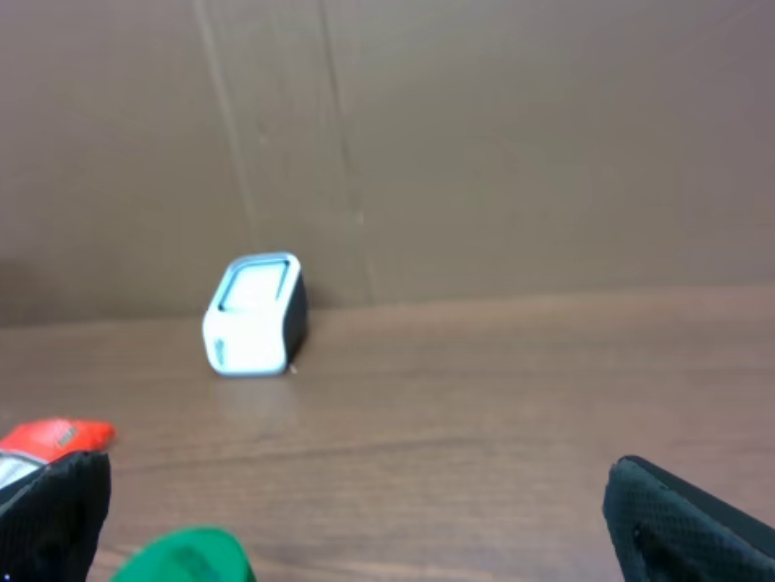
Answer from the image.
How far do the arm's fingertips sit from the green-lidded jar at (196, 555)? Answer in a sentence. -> The green-lidded jar at (196, 555) is located 179 millimeters from the end effector's fingertips.
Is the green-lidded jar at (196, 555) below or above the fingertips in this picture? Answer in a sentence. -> The green-lidded jar at (196, 555) appears below the fingertips in the picture.
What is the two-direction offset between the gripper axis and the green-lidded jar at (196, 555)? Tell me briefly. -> Shift 74 millimeters left and 135 millimeters down.
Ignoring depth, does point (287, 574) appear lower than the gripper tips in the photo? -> Yes.
